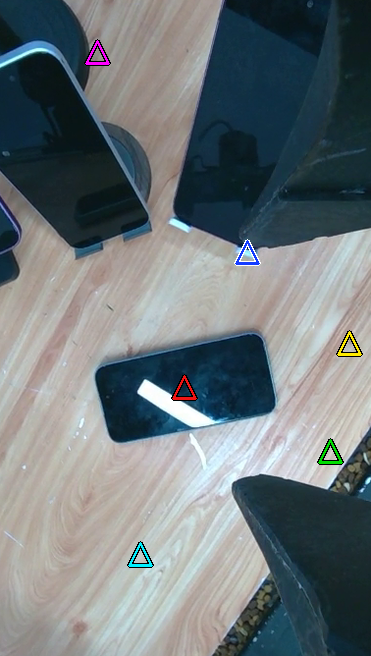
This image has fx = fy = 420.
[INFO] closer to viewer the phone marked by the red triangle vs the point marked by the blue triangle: The point marked by the blue triangle
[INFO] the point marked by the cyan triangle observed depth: 0.37 m
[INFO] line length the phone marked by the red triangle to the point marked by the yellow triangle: 0.14 m
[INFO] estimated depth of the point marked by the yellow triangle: 0.34 m
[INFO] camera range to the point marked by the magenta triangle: 0.36 m
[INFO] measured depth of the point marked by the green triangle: 0.35 m
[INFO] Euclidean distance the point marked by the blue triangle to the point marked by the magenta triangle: 0.22 m
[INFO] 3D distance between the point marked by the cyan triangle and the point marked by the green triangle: 0.19 m
